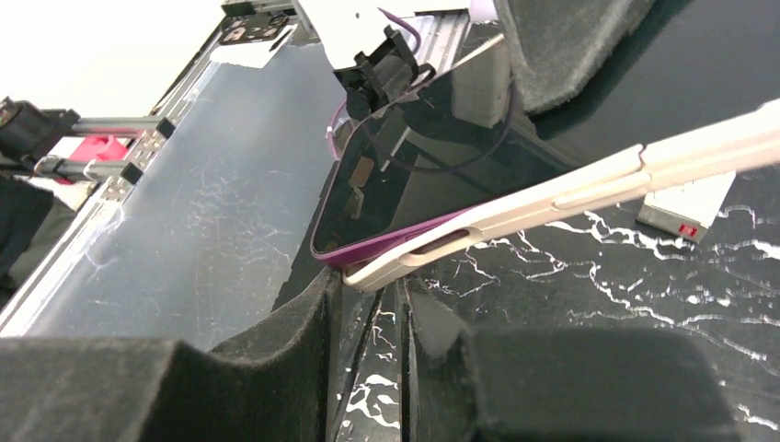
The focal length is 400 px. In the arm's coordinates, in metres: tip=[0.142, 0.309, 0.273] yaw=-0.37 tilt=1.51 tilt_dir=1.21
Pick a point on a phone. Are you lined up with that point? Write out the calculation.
Phone: at (399, 220)
Where the gripper would land if it went straight down: (369, 272)
Offset right in the image ~ 0.021 m
Offset up in the image ~ -0.009 m (as if seen from straight overhead; perspective puts the point's pixel above the landing spot)
Image right, in the arm's axes = (cos(yaw), sin(yaw)) = (cos(-0.37), sin(-0.37)) = (0.932, -0.362)
Image up, in the arm's axes = (-sin(yaw), cos(yaw)) = (0.362, 0.932)
Move = offset right * image right + offset up * image up = 0.021 * (0.932, -0.362) + (-0.009) * (0.362, 0.932) = (0.016, -0.016) m
New position = tip + move = (0.142, 0.309) + (0.016, -0.016) = (0.158, 0.293) m
Distance to move = sqrt(0.016**2 + (-0.016)**2) = 0.023 m
Lined up (within 0.02 m)? 0.023 >= 0.02, so no
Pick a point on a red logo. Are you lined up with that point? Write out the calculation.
Red logo: at (689, 230)
Where the gripper would land if it went straight down: (369, 272)
Offset right in the image ~ 0.230 m
Offset up in the image ~ 0.129 m
Image right, in the arm's axes = (cos(yaw), sin(yaw)) = (cos(-0.37), sin(-0.37)) = (0.932, -0.362)
Image up, in the arm's axes = (-sin(yaw), cos(yaw)) = (0.362, 0.932)
Move = offset right * image right + offset up * image up = 0.230 * (0.932, -0.362) + 0.129 * (0.362, 0.932) = (0.261, 0.037) m
New position = tip + move = (0.142, 0.309) + (0.261, 0.037) = (0.403, 0.346) m
Distance to move = sqrt(0.261**2 + 0.037**2) = 0.264 m
Lined up (within 0.02 m)? 0.264 >= 0.02, so no
